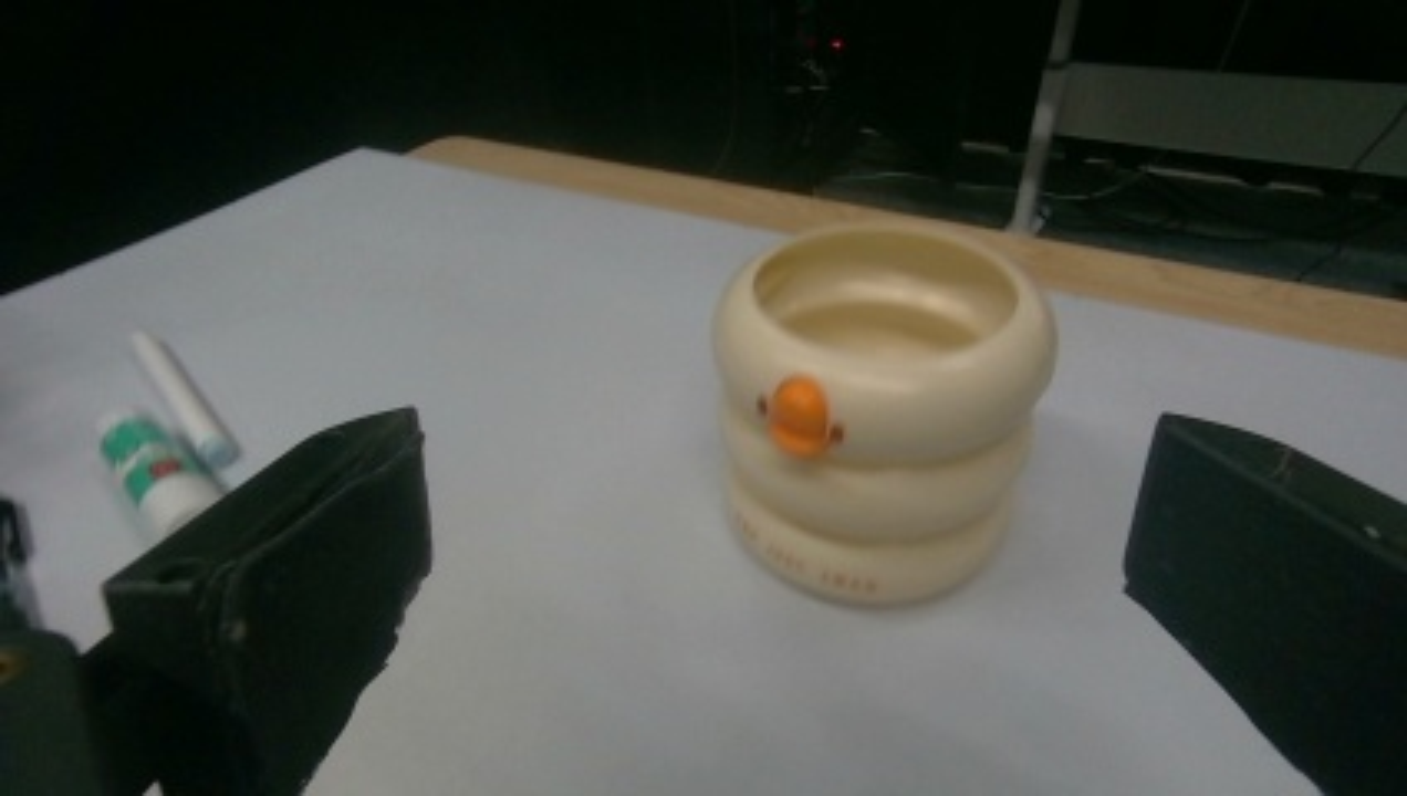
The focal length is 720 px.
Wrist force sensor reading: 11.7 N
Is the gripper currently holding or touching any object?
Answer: No, the gripper's jaws are open and are not holding anything.
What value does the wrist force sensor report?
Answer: The wrist force sensor reports 11.7 N.
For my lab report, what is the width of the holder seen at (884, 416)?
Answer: around 92 mm
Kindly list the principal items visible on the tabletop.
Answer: Cream ringed container, green-and-white tube-like item, slim white stick-like item, partly visible dark item
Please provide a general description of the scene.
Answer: Two dark gripper jaws are open above a table with a pale covering, on which stands a cream-coloured, ringed container with an orange beak-like feature. Two white, roughly cylindrical items, one with a green band, lie to the left. The background is dark, with a pale upright pole and some cables visible.
